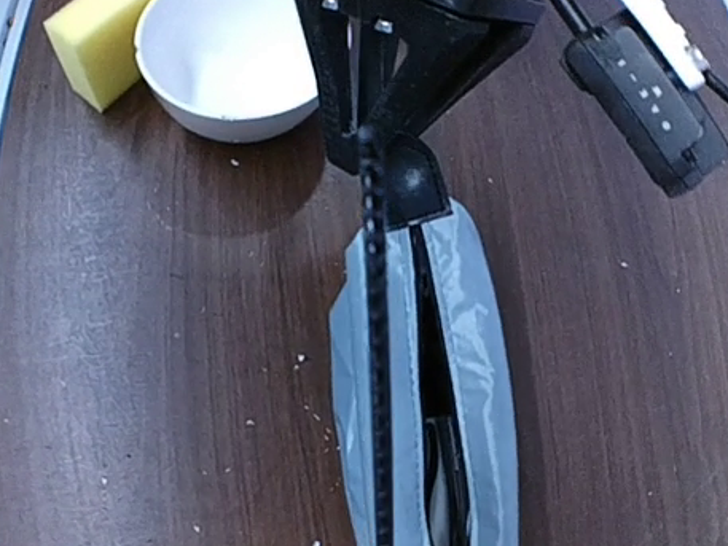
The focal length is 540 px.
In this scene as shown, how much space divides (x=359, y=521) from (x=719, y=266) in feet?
1.11

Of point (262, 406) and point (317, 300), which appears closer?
point (262, 406)

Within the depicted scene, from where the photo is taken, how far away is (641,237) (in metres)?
0.36

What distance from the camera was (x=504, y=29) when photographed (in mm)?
168

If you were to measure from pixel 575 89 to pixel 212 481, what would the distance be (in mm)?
373

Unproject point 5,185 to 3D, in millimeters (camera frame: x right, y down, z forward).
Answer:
(-220, -57, 280)

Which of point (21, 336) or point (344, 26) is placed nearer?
point (344, 26)

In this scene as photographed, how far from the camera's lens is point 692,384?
0.34 m

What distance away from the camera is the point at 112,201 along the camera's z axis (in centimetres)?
29.1

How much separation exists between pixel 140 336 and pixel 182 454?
6.7 centimetres

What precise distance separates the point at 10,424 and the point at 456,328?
0.791 feet

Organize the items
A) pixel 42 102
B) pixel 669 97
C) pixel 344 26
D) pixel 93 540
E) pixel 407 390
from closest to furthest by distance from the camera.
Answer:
pixel 669 97 < pixel 344 26 < pixel 407 390 < pixel 93 540 < pixel 42 102

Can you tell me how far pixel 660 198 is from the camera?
0.37m

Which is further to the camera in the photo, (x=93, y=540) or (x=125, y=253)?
(x=125, y=253)

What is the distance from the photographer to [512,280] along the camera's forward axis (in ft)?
1.07

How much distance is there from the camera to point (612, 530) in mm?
294

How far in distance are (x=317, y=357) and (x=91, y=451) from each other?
13.5 cm

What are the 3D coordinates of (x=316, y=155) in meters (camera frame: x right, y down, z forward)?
(-0.029, -0.072, 0.324)

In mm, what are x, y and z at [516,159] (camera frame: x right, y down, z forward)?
(103, -78, 353)

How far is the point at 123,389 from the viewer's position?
0.868ft

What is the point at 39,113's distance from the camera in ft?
0.97

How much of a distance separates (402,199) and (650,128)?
0.11 meters

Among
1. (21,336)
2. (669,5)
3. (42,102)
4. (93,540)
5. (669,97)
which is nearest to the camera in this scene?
(669,97)
